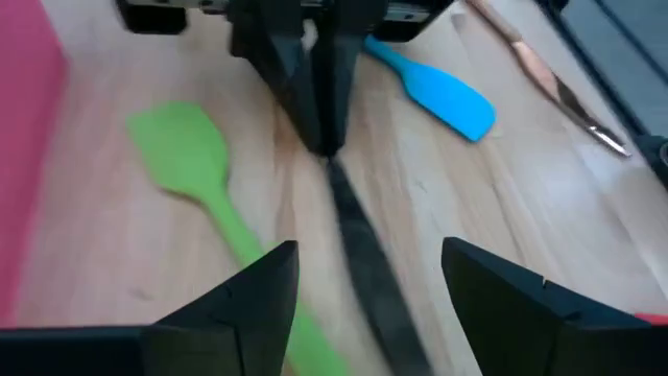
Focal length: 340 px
**How far past the fingertips, in the pointing direction, is the thin utensil at (x=177, y=137) (cm)? Digits only.**
8.1

**In the wrist view, how should the gripper be shifted to sit in line with the thin utensil at (x=177, y=137) (cm)?**
left: 9.5 / up: 2.1

**how far left or right do the fingers have to go to be in line with the pink tray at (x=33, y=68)
Give it in cm.**
left: 16.8

**How far forward must the end effector still travel before its fingertips draw even with the pink tray (cm)? Digits only.**
8.8

**Per the end effector's camera, does it need to go up or down to point at the pink tray?**
up

